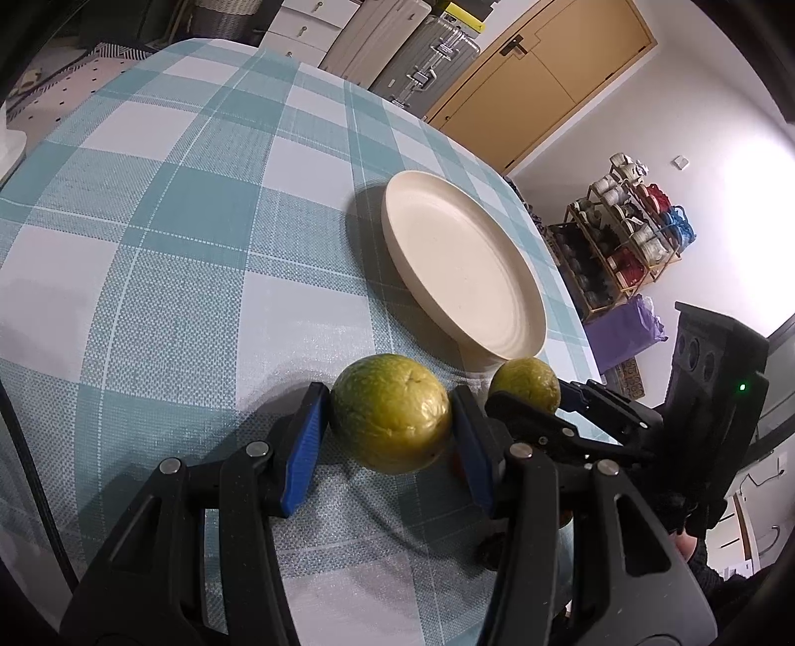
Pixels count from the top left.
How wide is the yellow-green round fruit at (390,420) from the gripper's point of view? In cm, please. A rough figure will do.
4 centimeters
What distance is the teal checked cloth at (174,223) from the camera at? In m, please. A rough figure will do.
0.13 meters
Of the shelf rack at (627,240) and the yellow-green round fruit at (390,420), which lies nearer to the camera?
the yellow-green round fruit
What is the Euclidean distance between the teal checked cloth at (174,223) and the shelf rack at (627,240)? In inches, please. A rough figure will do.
74 inches
